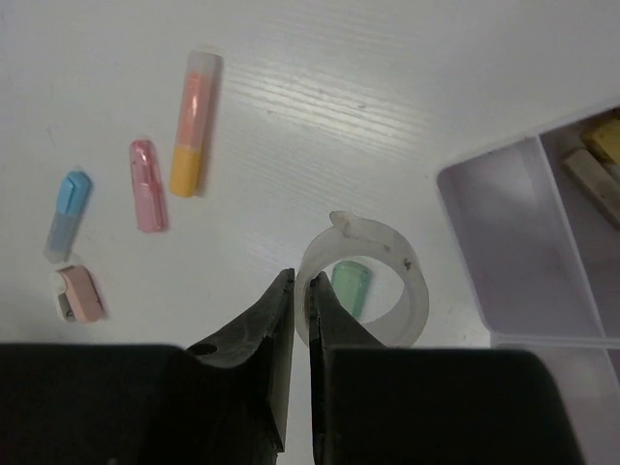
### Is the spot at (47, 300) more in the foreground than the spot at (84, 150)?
No.

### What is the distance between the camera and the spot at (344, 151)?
0.277 m.

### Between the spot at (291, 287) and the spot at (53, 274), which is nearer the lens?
The spot at (291, 287).

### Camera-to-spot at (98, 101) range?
0.352 m.

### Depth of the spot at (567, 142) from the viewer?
0.221 m.

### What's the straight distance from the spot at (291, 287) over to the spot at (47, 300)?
0.475 m.

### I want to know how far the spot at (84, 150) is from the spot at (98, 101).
0.054 m.

